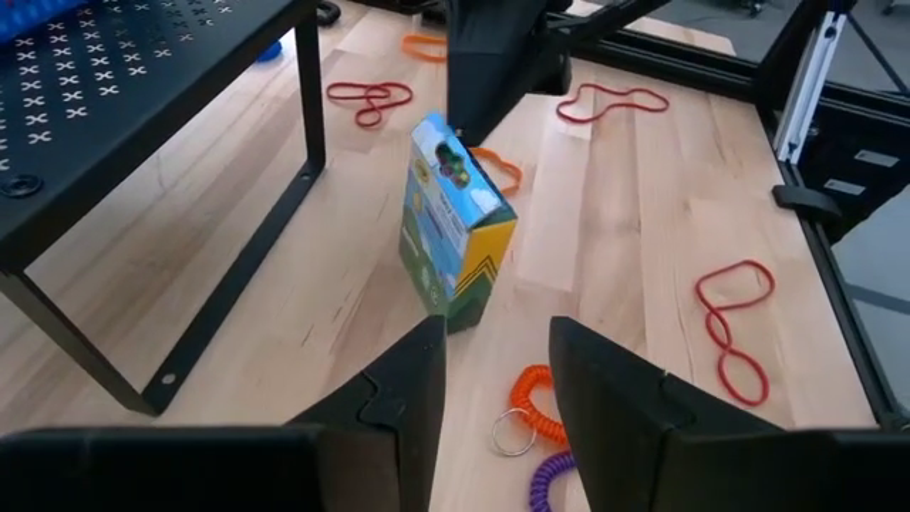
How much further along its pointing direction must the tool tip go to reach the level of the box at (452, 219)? The box at (452, 219) is 116 millimeters ahead.
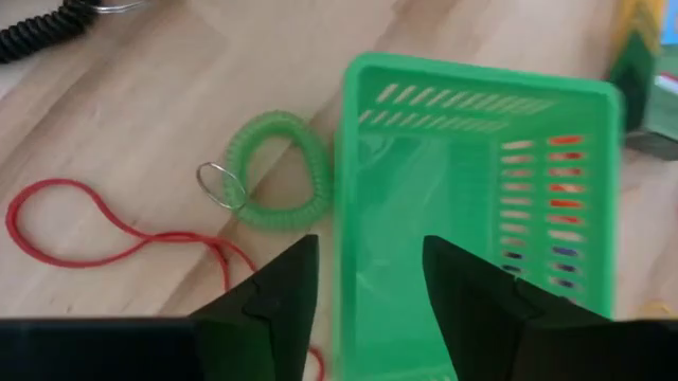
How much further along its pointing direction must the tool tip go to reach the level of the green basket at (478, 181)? The green basket at (478, 181) is 74 millimeters ahead.
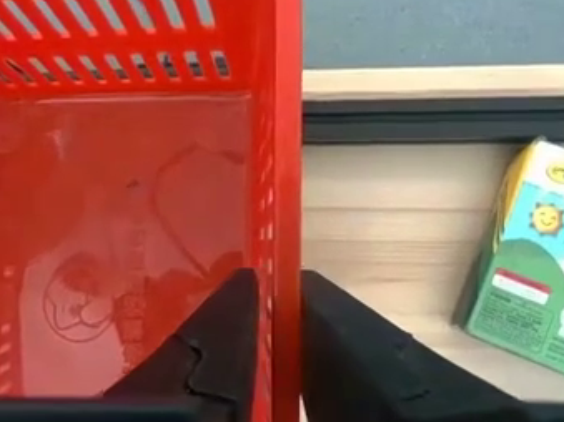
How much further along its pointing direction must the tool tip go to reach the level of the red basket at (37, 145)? The red basket at (37, 145) is 65 millimeters ahead.
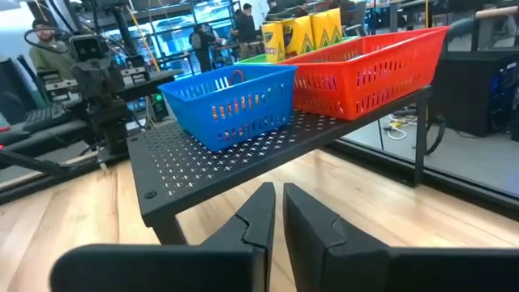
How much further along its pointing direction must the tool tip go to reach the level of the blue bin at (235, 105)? The blue bin at (235, 105) is 133 millimeters ahead.
